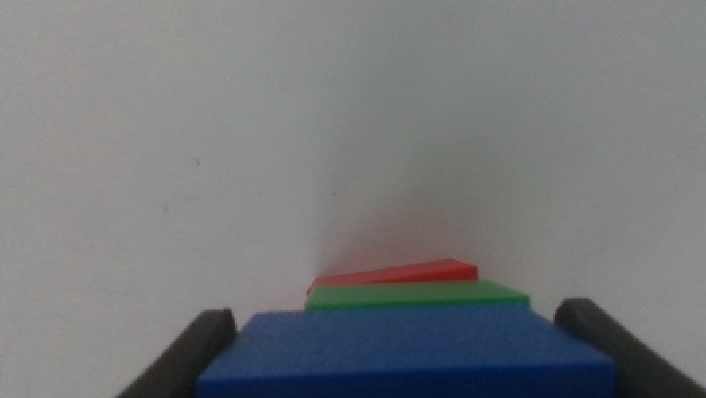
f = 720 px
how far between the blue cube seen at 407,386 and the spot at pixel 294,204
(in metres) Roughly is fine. 0.17 metres
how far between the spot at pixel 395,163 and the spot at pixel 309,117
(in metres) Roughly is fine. 0.04 metres
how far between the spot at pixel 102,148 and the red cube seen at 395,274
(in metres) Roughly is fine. 0.11 metres
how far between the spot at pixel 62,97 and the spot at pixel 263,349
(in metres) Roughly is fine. 0.18 metres
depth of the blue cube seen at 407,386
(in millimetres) 100 millimetres
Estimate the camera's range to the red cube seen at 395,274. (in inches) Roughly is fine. 10 inches
